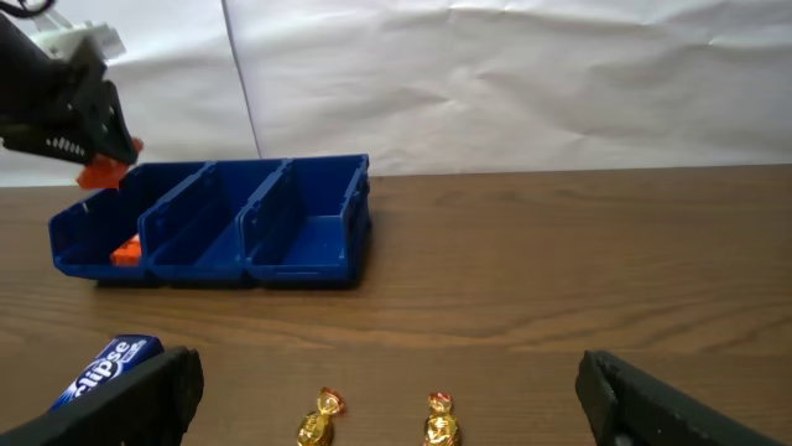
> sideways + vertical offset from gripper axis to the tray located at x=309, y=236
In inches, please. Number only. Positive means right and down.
(-4.2, 6.4)
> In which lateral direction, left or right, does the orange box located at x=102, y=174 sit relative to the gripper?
left
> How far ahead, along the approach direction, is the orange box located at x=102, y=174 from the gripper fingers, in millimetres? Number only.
292
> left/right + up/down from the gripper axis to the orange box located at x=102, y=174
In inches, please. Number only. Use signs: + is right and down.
(-11.4, 2.6)
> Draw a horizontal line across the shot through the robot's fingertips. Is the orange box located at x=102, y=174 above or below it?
above
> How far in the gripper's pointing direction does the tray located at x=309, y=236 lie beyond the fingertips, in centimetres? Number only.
34.2
